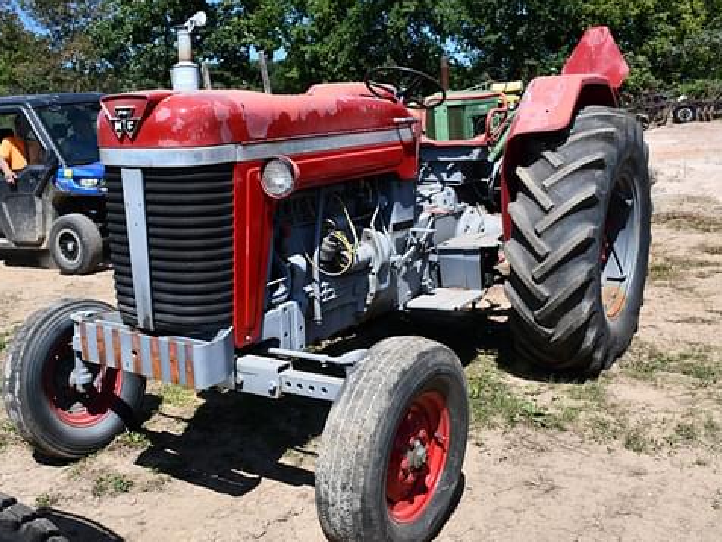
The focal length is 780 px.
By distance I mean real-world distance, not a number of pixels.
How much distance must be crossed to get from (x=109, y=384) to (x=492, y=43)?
25.5 meters

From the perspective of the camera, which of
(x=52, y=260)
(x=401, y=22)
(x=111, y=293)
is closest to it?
(x=111, y=293)

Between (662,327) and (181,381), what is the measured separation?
366 centimetres

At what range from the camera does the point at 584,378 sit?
14.6 feet

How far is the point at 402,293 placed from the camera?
4.32 meters

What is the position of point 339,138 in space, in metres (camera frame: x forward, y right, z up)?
(3.53, -0.10, 0.60)

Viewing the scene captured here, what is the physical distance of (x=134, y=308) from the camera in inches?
122

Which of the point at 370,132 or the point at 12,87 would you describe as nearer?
the point at 370,132

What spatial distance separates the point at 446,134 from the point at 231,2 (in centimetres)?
1947

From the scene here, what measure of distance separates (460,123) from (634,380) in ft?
8.16

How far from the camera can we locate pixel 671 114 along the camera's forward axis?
2419 cm

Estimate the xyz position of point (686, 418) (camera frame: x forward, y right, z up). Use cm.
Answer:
(396, 160, -73)

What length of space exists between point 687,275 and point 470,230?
2.74 m

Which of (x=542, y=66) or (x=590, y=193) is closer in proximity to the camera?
(x=590, y=193)

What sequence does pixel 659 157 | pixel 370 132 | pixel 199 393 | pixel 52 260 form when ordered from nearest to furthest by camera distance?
1. pixel 370 132
2. pixel 199 393
3. pixel 52 260
4. pixel 659 157

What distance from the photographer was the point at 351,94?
3981 millimetres

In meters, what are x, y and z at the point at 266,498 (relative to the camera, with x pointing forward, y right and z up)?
(3.32, -0.41, -0.97)

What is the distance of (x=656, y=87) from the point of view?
89.2 ft

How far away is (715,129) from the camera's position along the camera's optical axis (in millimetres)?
20224

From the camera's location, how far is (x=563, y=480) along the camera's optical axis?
3.42 m

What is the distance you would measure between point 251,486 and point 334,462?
39.0 inches

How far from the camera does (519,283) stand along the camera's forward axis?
3955mm

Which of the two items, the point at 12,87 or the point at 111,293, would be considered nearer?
the point at 111,293
